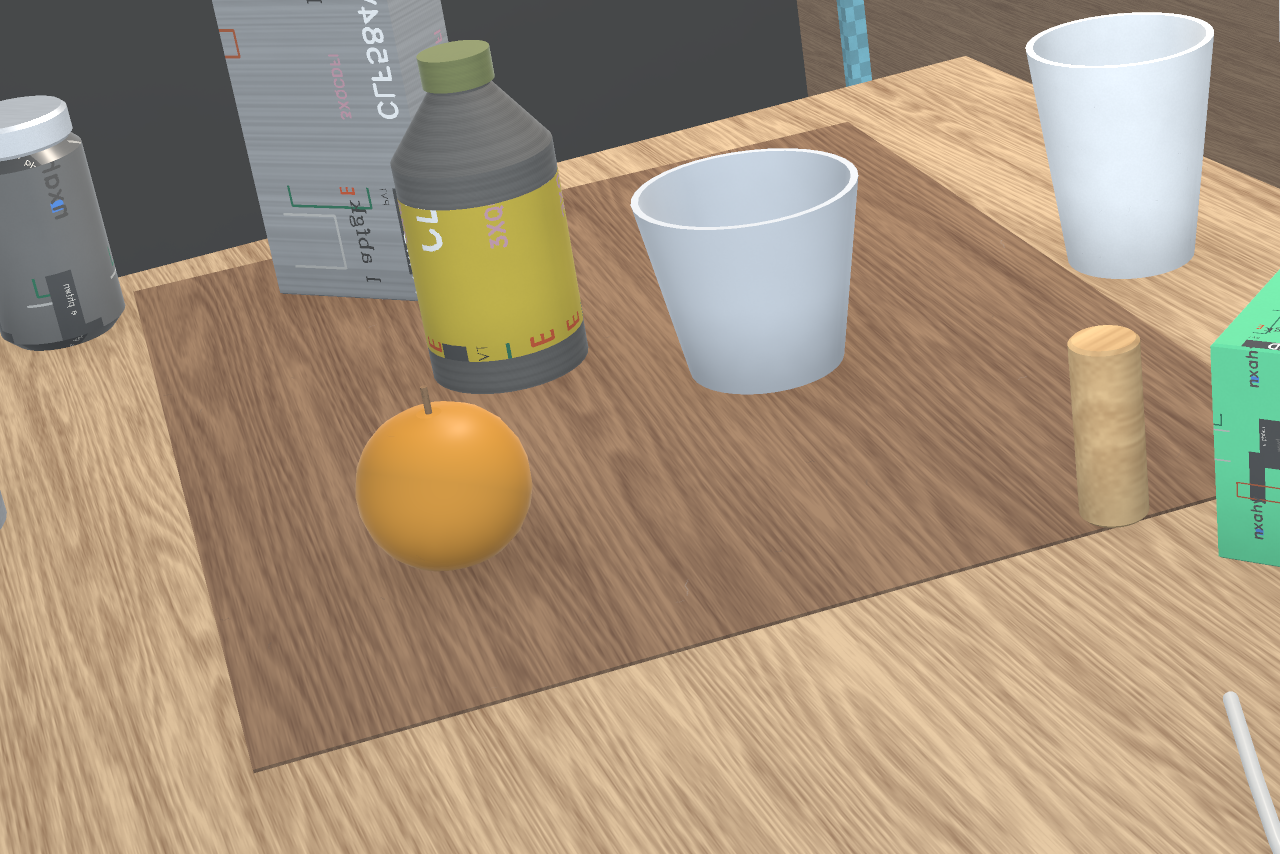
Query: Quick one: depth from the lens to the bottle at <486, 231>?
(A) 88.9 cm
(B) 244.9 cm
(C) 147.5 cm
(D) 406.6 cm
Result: A
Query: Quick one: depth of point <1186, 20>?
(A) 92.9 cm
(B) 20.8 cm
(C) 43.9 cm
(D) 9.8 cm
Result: A
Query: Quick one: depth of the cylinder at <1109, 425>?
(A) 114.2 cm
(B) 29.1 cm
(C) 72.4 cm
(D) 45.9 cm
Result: C
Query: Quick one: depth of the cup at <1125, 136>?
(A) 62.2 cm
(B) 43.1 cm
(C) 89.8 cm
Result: C
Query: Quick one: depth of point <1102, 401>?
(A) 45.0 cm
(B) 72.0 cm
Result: B
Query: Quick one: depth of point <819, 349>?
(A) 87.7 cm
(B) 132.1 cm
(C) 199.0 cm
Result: A
